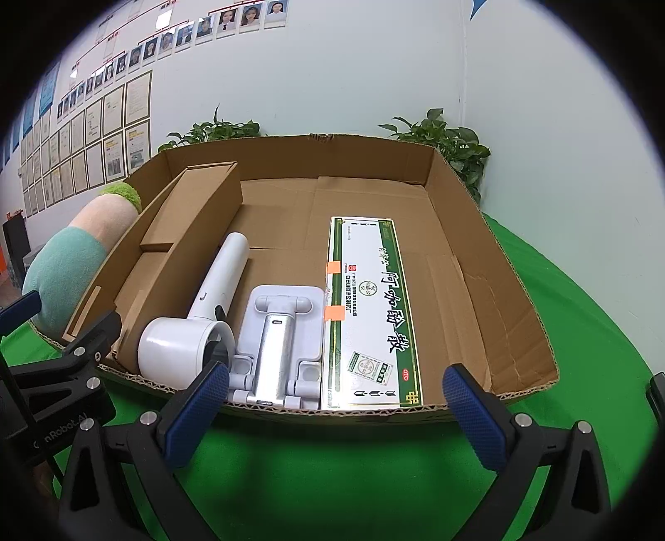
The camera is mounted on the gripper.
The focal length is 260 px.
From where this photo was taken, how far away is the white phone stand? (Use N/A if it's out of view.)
The camera is 159 mm from the white phone stand.
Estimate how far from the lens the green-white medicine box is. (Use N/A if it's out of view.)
It's about 159 mm away.
